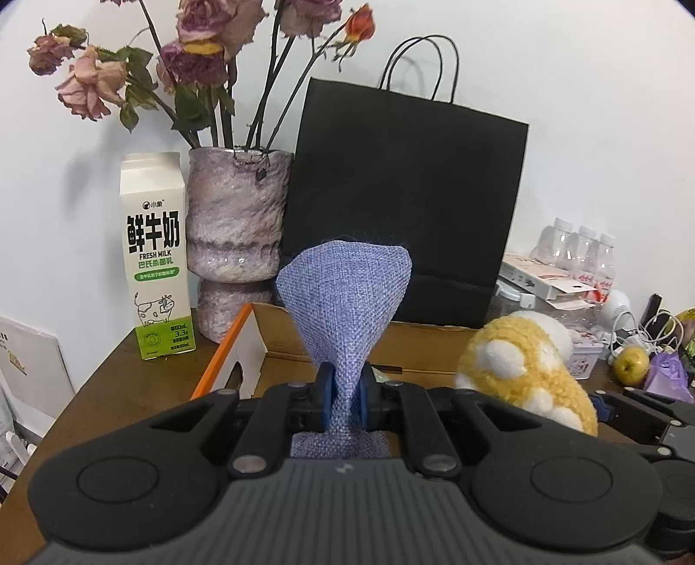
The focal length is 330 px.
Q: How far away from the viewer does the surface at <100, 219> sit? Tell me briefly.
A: The surface at <100, 219> sits about 43 centimetres away.
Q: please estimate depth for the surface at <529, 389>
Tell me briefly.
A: That's 14 centimetres.
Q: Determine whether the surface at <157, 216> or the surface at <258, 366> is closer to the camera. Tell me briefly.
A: The surface at <157, 216> is closest.
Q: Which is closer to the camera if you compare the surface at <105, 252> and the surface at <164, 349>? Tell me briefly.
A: Should be the surface at <164, 349>.
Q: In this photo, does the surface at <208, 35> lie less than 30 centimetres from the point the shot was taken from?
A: Yes.
